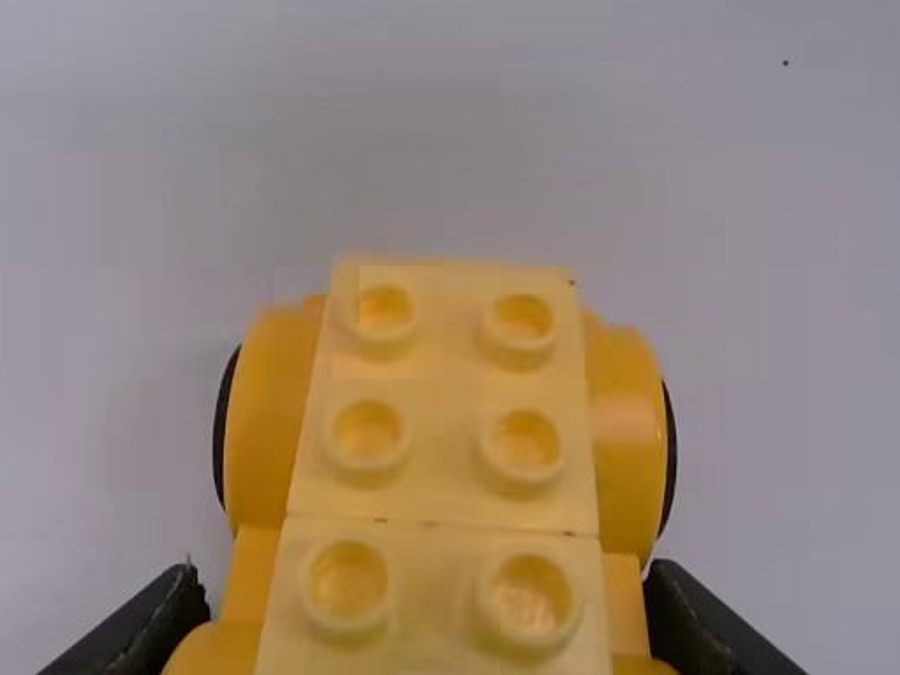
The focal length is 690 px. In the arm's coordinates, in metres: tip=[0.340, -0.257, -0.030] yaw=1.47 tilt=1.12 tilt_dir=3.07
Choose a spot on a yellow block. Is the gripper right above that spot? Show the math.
Yellow block: pixel (448, 649)
Going straight down, the gripper lands at: (406, 607)
Offset right in the picture ≈ 0.005 m
Offset up in the picture ≈ -0.015 m
Picture right, in the arm's axes = (cos(yaw), sin(yaw)) = (cos(1.47), sin(1.47)) = (0.101, 0.995)
Picture up, in the arm's axes = (-sin(yaw), cos(yaw)) = (-0.995, 0.101)
Move = offset right × picture right + offset up × picture up = 0.005 × (0.101, 0.995) + (-0.015) × (-0.995, 0.101) = (0.015, 0.003) m
New position = tip + move = (0.340, -0.257) + (0.015, 0.003) = (0.355, -0.254) m
Distance to move = √(0.015² + 0.003²) = 0.015 m
Lined up (within 0.02 m)? 0.015 < 0.02, so yes
